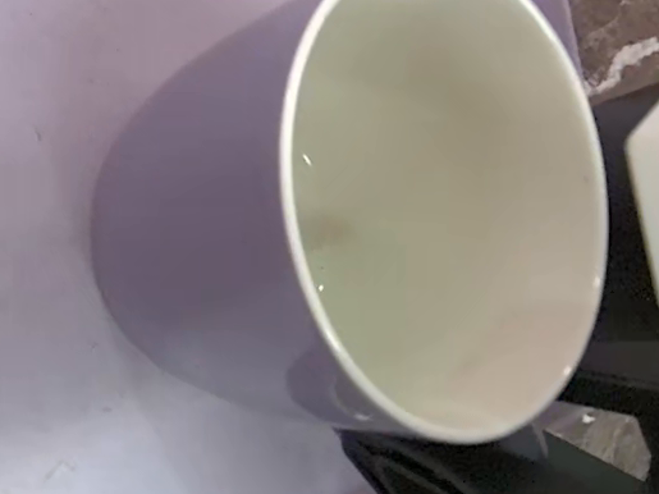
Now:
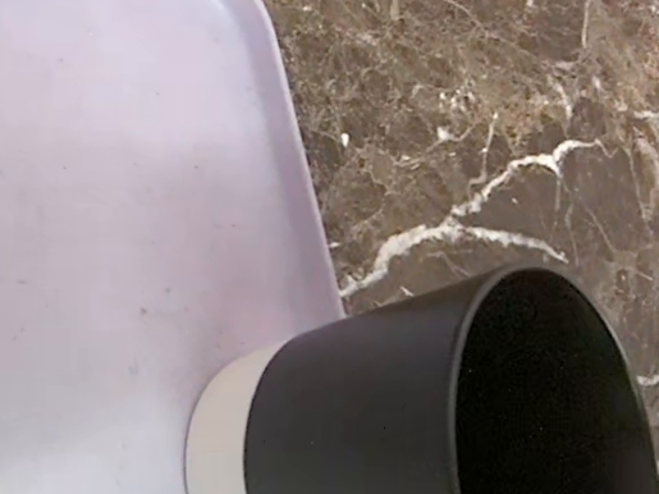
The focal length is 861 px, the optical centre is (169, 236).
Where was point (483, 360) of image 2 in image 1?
out of view
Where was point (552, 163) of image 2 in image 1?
out of view
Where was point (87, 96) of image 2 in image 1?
out of view
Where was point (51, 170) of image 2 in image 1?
out of view
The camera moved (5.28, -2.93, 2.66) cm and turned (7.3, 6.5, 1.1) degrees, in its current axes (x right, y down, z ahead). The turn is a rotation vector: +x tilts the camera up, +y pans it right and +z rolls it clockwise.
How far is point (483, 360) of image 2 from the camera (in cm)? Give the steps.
Same point in image 1: out of view, so can't triangulate
Depth by eye ~ 24.6 cm
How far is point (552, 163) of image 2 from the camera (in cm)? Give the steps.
Same point in image 1: out of view, so can't triangulate
Depth by eye ~ 43.3 cm
